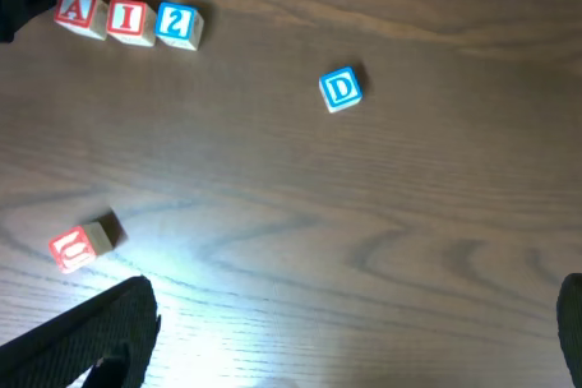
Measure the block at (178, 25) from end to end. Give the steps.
True span ≈ 3.6 cm
Opposite edges: (158, 21), (201, 30)
Span in pixels = √((201 − 158)² + (30 − 21)²) = 44 px
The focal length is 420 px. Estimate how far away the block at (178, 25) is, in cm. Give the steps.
Distance = focal length × true span / span in pixels = 420 × 3.6 / 44 = 34.4 cm
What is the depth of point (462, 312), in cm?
39.5
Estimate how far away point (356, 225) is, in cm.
39.0
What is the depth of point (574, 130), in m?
0.41
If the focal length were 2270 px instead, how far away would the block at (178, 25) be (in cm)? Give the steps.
Distance = focal length × true span / span in pixels = 2270 × 3.6 / 44 = 185.7 cm
